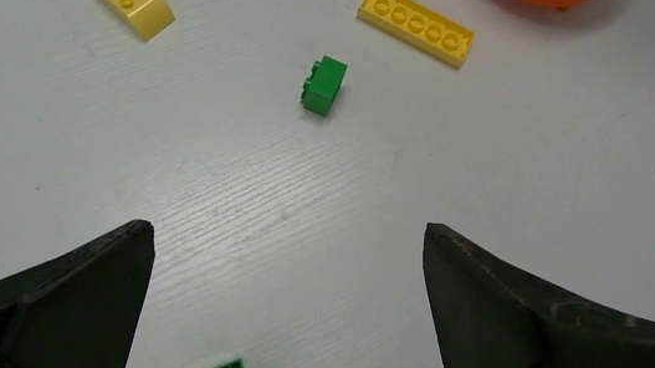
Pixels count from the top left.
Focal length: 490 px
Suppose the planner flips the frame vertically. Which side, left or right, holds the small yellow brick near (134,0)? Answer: left
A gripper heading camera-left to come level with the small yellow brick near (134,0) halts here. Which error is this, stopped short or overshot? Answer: stopped short
